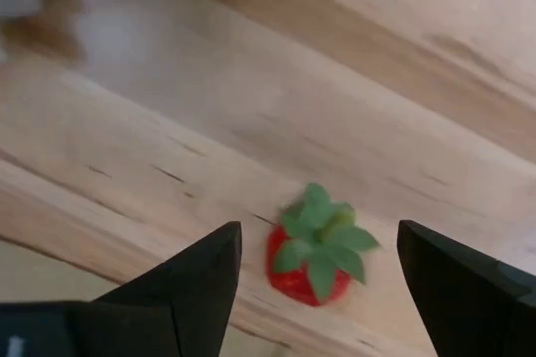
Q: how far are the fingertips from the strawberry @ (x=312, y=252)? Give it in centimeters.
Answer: about 2.2 centimeters
